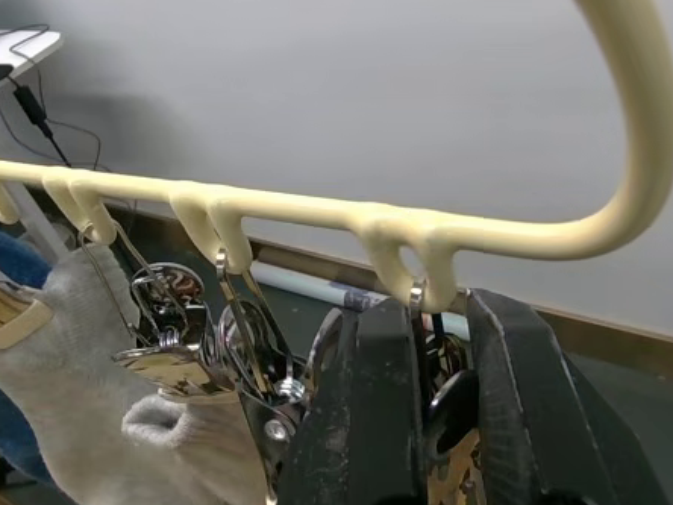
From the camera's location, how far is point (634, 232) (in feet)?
0.249

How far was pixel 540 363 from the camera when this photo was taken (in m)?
0.072

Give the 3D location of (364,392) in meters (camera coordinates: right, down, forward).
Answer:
(0.003, 0.017, 0.071)

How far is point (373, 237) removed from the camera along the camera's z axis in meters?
0.091

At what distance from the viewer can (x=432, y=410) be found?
0.286ft

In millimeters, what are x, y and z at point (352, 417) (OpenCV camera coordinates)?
(2, 19, 67)

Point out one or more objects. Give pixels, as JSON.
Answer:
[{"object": "end clip", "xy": [450, 472]}]

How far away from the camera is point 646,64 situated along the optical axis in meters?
0.065

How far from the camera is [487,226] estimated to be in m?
0.084

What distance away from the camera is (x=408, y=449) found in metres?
0.063

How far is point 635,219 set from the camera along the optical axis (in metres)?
0.075
